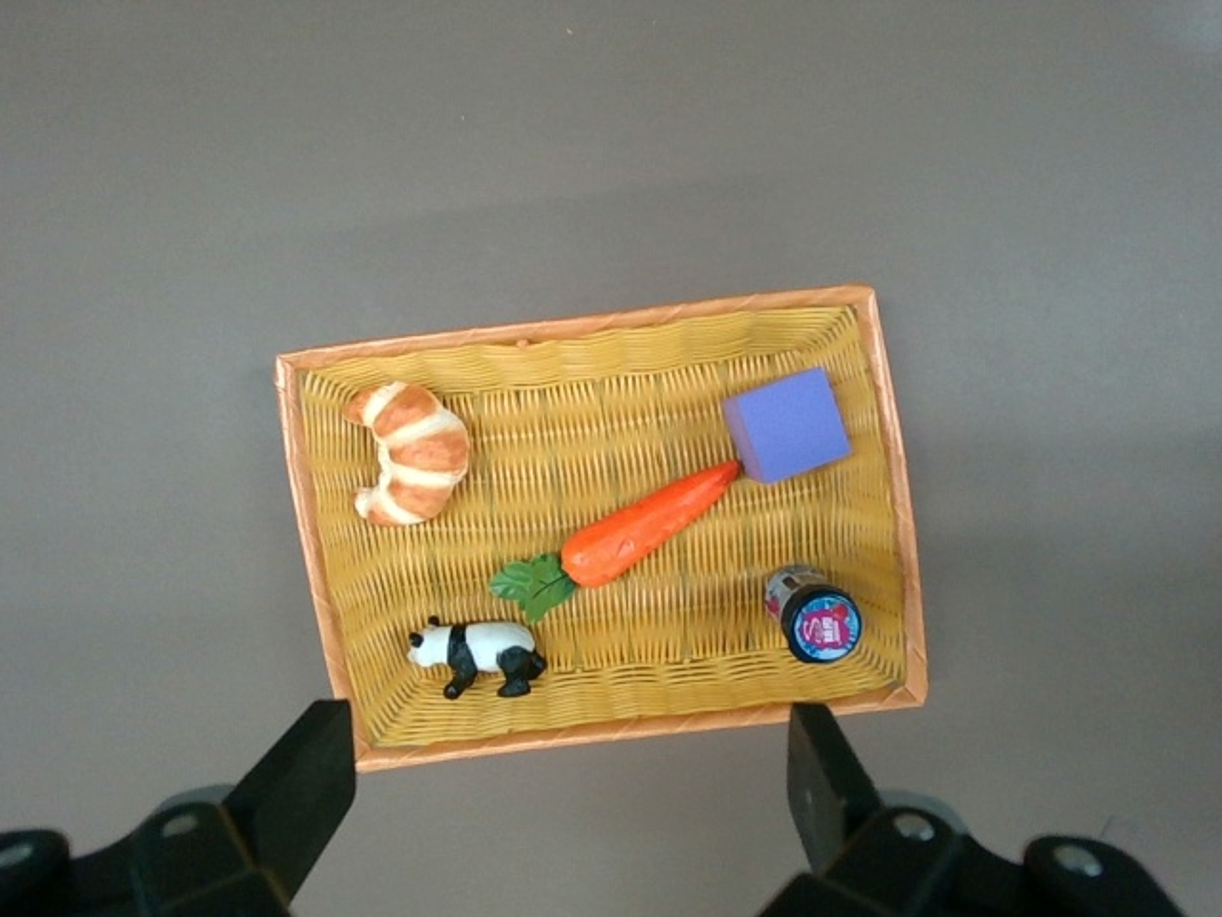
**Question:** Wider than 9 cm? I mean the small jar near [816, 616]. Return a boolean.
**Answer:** false

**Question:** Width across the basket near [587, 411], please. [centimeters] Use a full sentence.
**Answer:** The basket near [587, 411] is approximately 28.1 cm in width.

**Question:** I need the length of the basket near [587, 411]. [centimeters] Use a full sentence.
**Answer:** The actual length of the basket near [587, 411] is close to 40.1 cm.

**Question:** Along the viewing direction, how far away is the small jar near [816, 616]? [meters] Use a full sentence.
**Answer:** Along the camera's viewing axis, the small jar near [816, 616] is 0.463 m out.

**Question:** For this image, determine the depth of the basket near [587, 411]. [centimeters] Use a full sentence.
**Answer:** The estimated depth of the basket near [587, 411] from the camera is 54.2 cm.

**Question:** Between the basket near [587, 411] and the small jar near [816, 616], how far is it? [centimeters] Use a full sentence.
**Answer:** A string stretched from the small jar near [816, 616] to the basket near [587, 411] would measure 21.3 cm.

